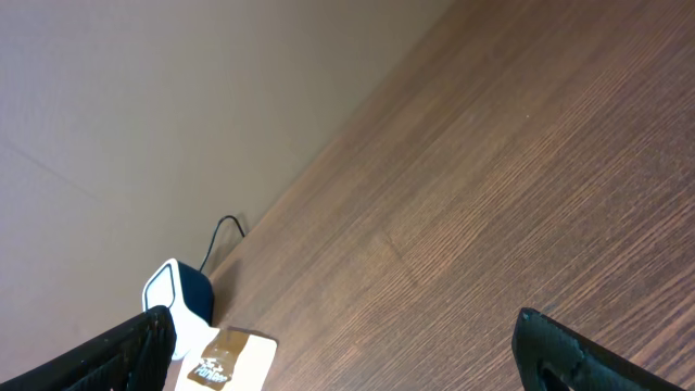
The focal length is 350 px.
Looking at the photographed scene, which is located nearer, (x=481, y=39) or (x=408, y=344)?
(x=408, y=344)

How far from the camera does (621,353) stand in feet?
0.562

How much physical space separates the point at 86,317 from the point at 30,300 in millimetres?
85

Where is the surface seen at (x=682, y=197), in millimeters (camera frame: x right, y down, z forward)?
(187, 2, 192)

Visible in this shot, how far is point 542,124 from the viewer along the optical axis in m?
0.295

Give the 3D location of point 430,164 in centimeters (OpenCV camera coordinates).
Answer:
(9.1, -3.2, 37.3)

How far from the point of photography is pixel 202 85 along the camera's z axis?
1.767 ft

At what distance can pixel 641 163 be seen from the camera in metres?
0.218

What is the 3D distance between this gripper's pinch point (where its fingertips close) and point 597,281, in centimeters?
17.6

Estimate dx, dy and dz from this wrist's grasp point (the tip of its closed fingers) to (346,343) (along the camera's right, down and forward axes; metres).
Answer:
(0.003, 0.095, 0.211)

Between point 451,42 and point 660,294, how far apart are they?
43.1 centimetres

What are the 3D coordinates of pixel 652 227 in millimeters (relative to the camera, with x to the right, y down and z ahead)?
(171, 18, 194)

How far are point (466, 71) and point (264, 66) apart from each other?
12.00 inches

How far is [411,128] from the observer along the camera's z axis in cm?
44.9

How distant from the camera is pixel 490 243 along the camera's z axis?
262mm

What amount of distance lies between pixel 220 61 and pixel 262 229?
27.5 cm

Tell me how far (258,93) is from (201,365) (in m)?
0.395

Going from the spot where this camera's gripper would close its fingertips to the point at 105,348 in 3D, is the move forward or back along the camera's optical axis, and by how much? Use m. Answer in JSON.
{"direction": "back", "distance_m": 0.025}

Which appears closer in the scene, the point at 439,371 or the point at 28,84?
the point at 439,371

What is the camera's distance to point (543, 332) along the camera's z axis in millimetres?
81

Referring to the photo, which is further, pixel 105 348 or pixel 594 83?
pixel 594 83

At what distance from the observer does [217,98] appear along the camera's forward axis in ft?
1.806

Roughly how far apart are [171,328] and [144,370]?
13 mm

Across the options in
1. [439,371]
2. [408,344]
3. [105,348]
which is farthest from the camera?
[408,344]

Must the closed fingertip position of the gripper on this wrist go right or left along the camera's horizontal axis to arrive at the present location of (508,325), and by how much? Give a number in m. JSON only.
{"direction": "right", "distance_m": 0.102}

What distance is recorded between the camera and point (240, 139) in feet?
1.913

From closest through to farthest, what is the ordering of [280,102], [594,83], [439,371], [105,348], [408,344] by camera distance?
[105,348]
[439,371]
[408,344]
[594,83]
[280,102]
